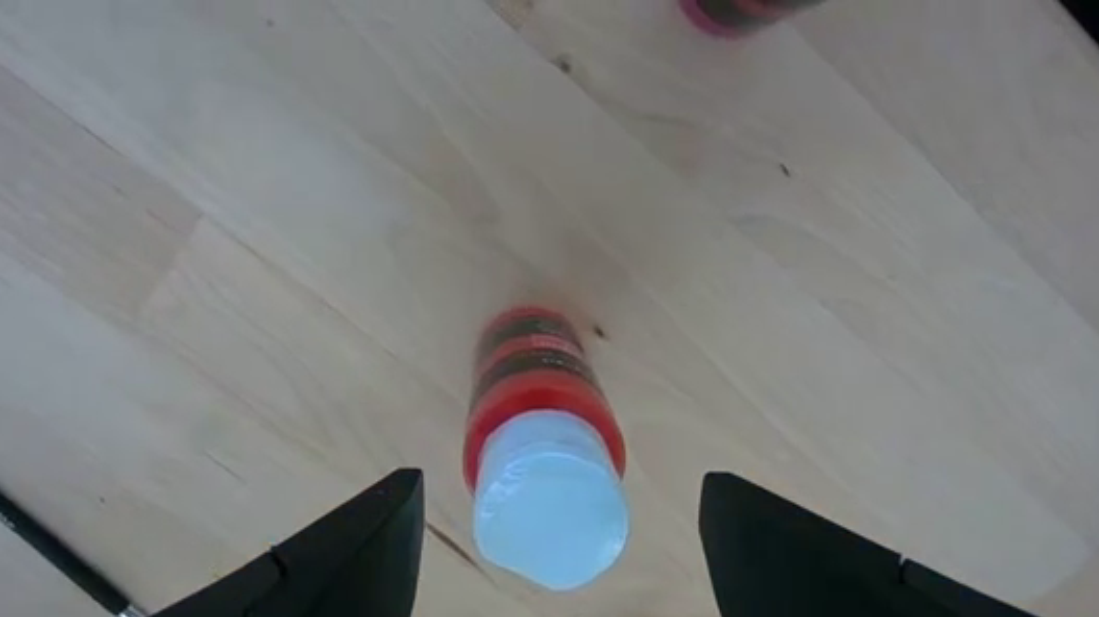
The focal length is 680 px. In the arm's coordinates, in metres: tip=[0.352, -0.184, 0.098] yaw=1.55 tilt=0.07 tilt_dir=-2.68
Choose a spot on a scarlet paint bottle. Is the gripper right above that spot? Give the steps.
Scarlet paint bottle: pixel (534, 447)
Spot straight below the gripper: (559, 489)
Offset right in the picture ≈ -0.004 m
Offset up in the picture ≈ 0.005 m
Picture right, in the arm's axes = (cos(yaw), sin(yaw)) = (cos(1.55), sin(1.55)) = (0.021, 1.000)
Picture up, in the arm's axes = (-sin(yaw), cos(yaw)) = (-1.000, 0.021)
Move = offset right × picture right + offset up × picture up = -0.004 × (0.021, 1.000) + 0.005 × (-1.000, 0.021) = (-0.005, -0.004) m
Target = tip + move = (0.352, -0.184) + (-0.005, -0.004) = (0.347, -0.188) m
Distance to move = √((-0.005)² + (-0.004)²) = 0.006 m
Lined up (within 0.02 m)? 0.006 < 0.02, so yes
